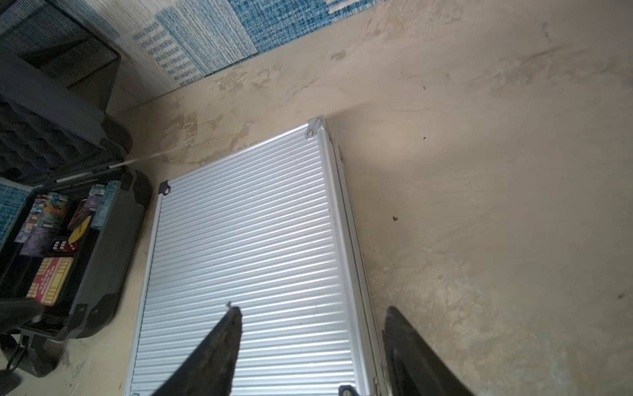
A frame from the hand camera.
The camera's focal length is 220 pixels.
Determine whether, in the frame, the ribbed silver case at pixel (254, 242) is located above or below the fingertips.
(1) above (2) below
1
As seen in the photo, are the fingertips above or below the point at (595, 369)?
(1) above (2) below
1
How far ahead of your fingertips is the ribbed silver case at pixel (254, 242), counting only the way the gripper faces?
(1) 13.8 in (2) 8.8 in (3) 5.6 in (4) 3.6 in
4
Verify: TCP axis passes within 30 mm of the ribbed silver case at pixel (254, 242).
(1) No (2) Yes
1
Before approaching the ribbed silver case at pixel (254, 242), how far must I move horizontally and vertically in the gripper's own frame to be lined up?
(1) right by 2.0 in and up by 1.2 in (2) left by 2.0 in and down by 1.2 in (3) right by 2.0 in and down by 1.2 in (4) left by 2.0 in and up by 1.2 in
2
